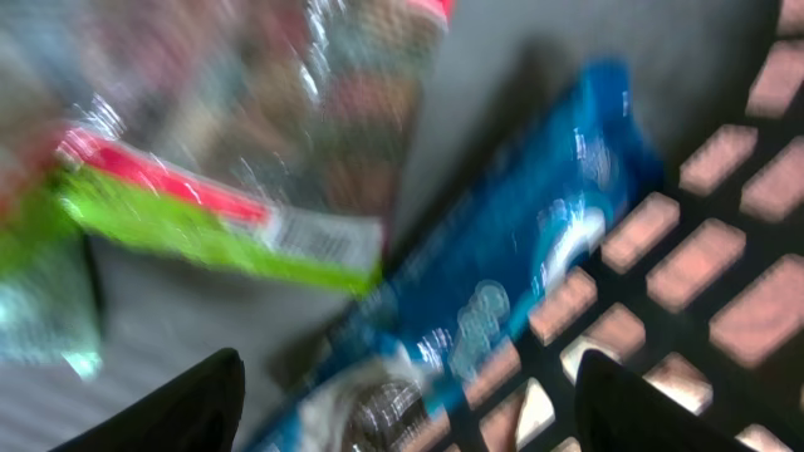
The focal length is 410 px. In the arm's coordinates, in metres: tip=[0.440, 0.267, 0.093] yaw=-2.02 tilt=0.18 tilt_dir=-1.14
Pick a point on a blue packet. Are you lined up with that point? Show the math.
Blue packet: at (573, 173)
Spot straight below the gripper: (383, 276)
Gap right in the picture ≈ 0.051 m
Gap up in the picture ≈ 0.041 m
Picture right, in the arm's axes = (cos(yaw), sin(yaw)) = (cos(-2.02), sin(-2.02)) = (-0.434, -0.901)
Picture up, in the arm's axes = (-sin(yaw), cos(yaw)) = (0.901, -0.434)
Move = gap right × picture right + gap up × picture up = 0.051 × (-0.434, -0.901) + 0.041 × (0.901, -0.434) = (0.015, -0.064) m
Target = tip + move = (0.440, 0.267) + (0.015, -0.064) = (0.455, 0.203) m
Length of the move = √(0.015² + (-0.064)²) = 0.066 m
Lined up (within 0.02 m)? 0.066 ≥ 0.02, so no
